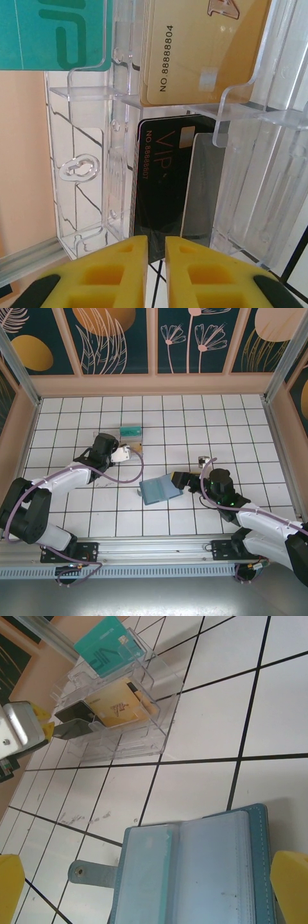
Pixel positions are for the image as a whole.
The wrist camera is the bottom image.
<question>Current distance from fingertips to the teal card located at column 103, row 644, in m? No need to be exact. Digits only.</question>
<answer>0.27</answer>
<question>Distance of the orange-tan card located at column 118, row 706 from the gripper fingertips, in m? No need to be exact. Digits only.</question>
<answer>0.24</answer>
<question>For the next grasp on the white tiles located at column 295, row 699, shift left or shift right?</question>
<answer>right</answer>
